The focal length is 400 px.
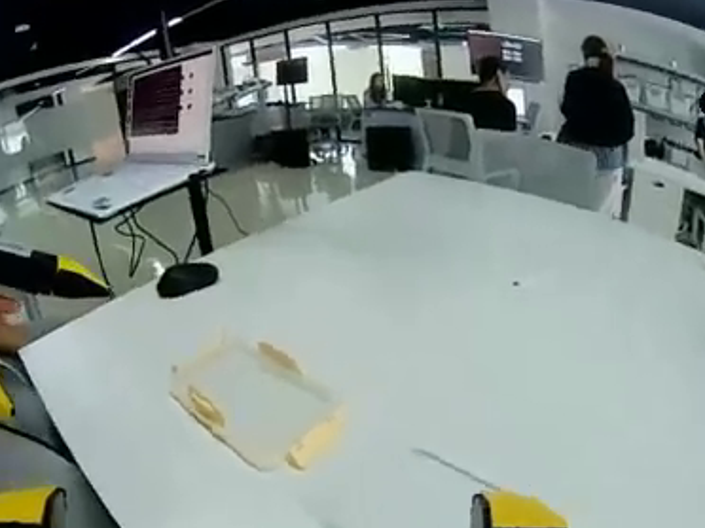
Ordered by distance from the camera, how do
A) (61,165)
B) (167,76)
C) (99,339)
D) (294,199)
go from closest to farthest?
(99,339), (167,76), (294,199), (61,165)

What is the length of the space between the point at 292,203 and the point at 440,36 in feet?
11.302

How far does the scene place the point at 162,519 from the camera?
240mm

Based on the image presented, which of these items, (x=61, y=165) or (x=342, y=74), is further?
(x=342, y=74)

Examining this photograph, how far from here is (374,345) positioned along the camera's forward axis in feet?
1.514

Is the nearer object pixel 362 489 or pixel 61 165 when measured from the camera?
pixel 362 489

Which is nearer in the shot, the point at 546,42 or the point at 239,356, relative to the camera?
the point at 239,356

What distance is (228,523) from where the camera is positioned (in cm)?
24.7

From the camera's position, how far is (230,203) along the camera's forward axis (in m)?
3.543

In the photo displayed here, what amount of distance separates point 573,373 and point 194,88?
2.588 ft

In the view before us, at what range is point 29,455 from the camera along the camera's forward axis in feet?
0.745

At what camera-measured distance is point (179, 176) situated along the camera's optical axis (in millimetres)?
675

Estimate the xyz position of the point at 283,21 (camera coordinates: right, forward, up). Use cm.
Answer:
(-80.3, 505.7, 360.4)

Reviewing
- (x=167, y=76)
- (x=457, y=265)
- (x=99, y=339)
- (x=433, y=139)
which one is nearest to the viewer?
(x=99, y=339)

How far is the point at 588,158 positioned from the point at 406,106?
3707 mm

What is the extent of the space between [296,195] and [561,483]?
3563 millimetres

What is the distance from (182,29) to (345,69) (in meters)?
2.643

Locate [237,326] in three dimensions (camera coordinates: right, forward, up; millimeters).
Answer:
(-146, 493, -81)

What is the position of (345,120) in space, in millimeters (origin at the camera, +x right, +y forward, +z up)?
(-22, 5114, 1921)

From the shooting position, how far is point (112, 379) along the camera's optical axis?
387 mm

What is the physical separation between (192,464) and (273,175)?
4.443m

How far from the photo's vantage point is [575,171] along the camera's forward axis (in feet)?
3.666

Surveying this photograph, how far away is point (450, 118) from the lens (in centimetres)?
206.4
